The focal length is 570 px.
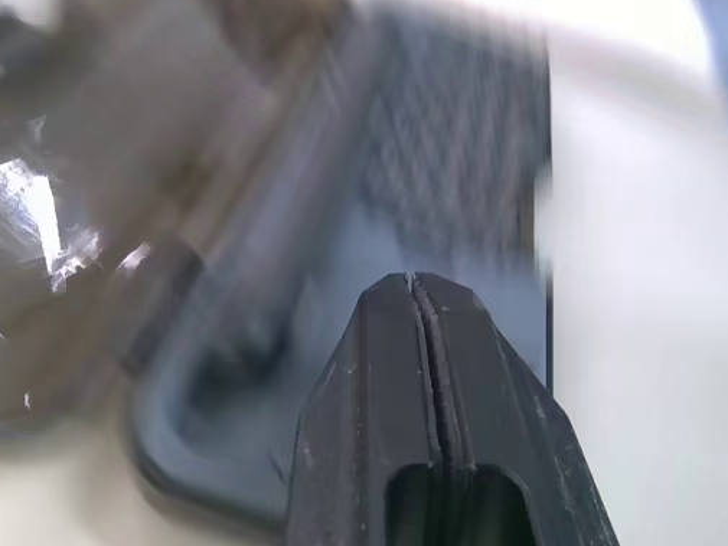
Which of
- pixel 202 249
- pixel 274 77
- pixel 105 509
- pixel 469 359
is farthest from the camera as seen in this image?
pixel 274 77

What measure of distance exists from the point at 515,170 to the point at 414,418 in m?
0.172

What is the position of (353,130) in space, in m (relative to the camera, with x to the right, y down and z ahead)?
(-0.004, -0.050, 0.196)

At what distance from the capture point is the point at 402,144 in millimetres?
203

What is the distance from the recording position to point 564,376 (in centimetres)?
16.1

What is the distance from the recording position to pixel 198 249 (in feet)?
0.496

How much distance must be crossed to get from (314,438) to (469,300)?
2.9 centimetres

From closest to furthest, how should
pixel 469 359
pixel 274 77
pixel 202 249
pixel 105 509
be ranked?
pixel 469 359 → pixel 105 509 → pixel 202 249 → pixel 274 77

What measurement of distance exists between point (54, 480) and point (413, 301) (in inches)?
3.15

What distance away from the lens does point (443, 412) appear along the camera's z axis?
0.204 feet

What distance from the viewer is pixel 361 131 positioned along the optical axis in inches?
7.77

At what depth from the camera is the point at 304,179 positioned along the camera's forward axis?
172 mm

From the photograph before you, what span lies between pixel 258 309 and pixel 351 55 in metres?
0.127

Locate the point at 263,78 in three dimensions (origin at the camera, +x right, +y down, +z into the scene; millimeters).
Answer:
(-37, -72, 207)

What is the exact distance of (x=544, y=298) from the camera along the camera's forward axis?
0.579 feet

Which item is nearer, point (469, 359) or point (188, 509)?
point (469, 359)

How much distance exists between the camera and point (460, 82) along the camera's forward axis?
9.24 inches

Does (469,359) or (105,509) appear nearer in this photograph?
(469,359)

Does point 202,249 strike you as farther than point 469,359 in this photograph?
Yes

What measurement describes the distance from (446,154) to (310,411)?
0.159 meters

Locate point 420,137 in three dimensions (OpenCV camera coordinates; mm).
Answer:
(21, -50, 208)

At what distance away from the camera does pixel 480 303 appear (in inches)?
3.10
